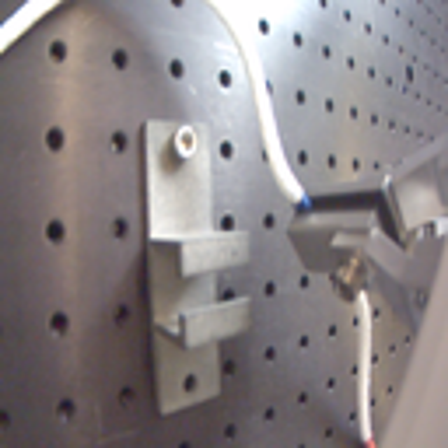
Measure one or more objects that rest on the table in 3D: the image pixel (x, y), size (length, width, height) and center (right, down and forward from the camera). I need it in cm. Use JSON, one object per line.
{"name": "metal bracket", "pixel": [187, 253], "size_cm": [8.7, 3.0, 2.9], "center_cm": [-1.0, 1.4, 13.7]}

